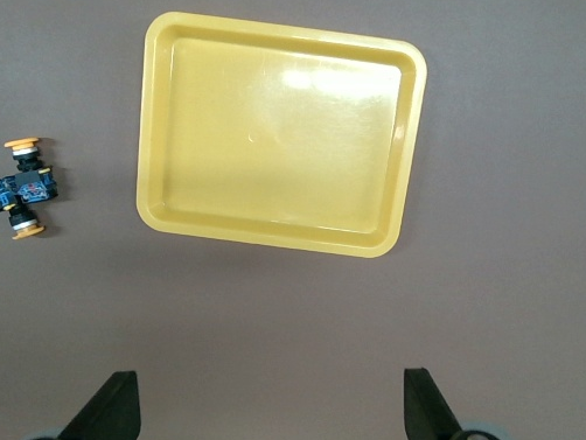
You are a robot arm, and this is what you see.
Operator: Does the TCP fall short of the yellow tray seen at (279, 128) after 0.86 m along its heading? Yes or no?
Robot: no
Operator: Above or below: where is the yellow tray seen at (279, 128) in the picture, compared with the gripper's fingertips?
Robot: above
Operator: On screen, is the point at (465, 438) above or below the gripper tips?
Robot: below
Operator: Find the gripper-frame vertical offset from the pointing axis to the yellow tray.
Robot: up: 0.118 m
